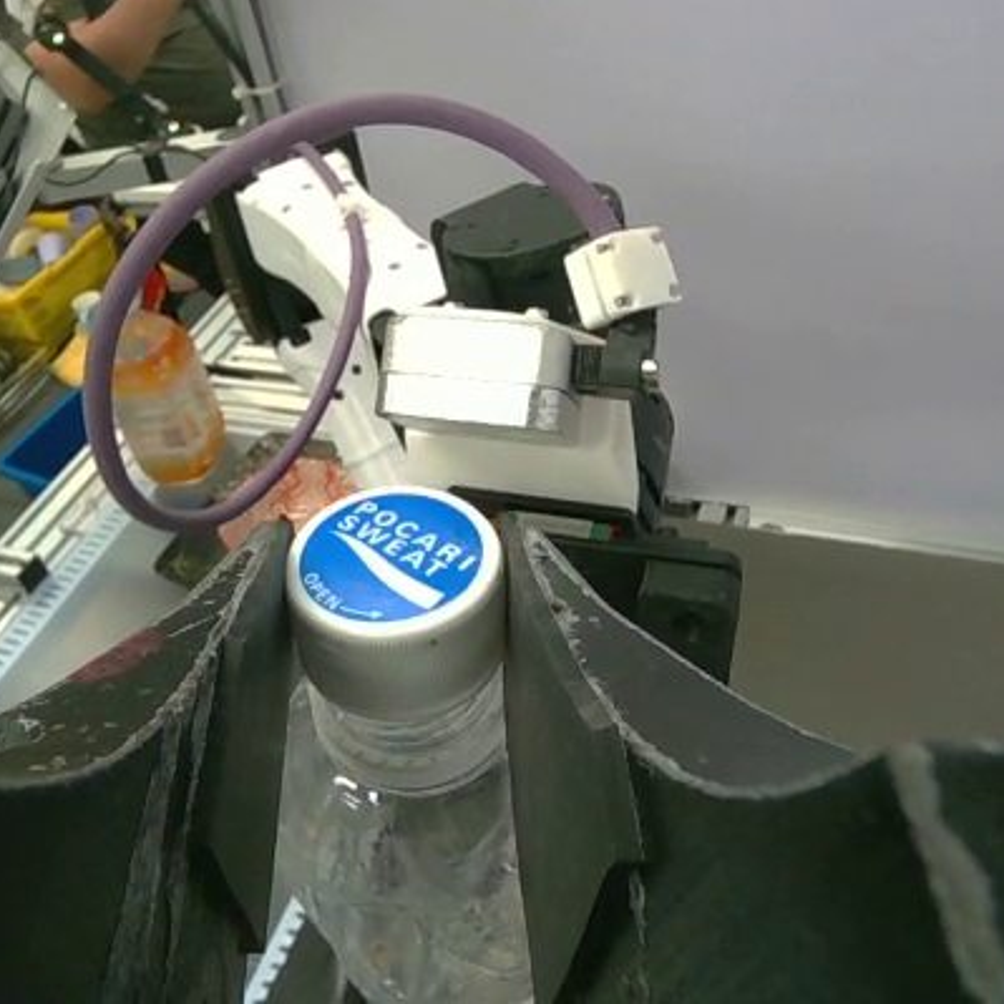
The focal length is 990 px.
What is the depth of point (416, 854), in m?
0.156
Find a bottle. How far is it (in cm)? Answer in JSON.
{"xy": [396, 841], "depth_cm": 15.7}
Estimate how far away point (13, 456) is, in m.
1.647
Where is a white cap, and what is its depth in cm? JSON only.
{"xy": [396, 600], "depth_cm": 12.4}
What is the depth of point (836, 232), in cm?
70.1
